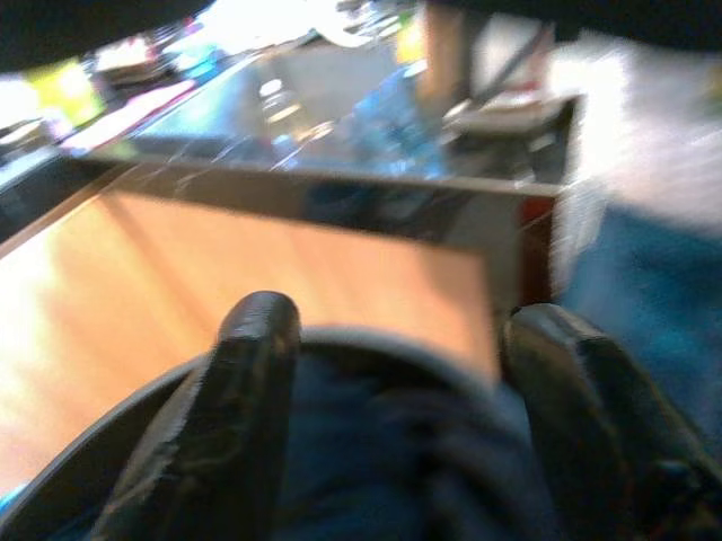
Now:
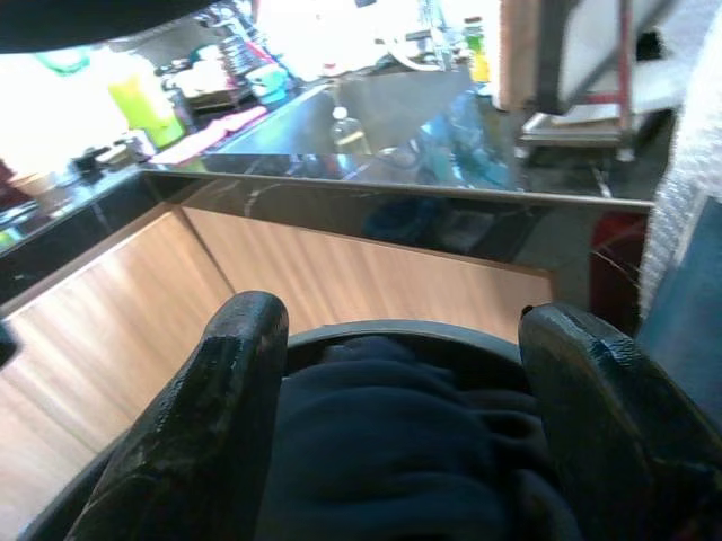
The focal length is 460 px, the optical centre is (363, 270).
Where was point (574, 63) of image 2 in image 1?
[493, 54]
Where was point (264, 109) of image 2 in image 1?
[190, 84]
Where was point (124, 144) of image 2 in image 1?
[33, 124]
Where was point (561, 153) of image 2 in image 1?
[486, 137]
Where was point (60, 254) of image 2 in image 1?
out of view
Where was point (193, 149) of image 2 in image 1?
[114, 129]
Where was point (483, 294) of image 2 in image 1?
[419, 273]
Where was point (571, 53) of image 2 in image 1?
[489, 45]
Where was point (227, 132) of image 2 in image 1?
[150, 110]
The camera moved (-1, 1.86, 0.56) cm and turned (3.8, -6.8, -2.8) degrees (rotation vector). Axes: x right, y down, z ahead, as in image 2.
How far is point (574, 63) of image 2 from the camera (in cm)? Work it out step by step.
Match in image 1: (493, 54)
Lens distortion: small
With the camera's turn undone = (493, 54) rotated by (-3.8, 6.8, 2.8) degrees = (560, 90)
Parallax in y = 90 - 63 = 27 px
Pixels from centre = 90 - 270 = -180 px
Depth = (focal length * move down - pixels from centre * move ahead) / parallax = (460 * 1.86 - (-180) * 0.56) / 27 = (855.6 - (-100.8)) / 27 = 956.4 / 27 = 35.4 cm
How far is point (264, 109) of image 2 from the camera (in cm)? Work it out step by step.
Match in image 1: (190, 84)
Lens distortion: small
With the camera's turn undone = (190, 84) rotated by (-3.8, 6.8, 2.8) degrees = (261, 118)
Parallax in y = 118 - 109 = 9 px, too small to triangulate
Depth: about 121.0 cm
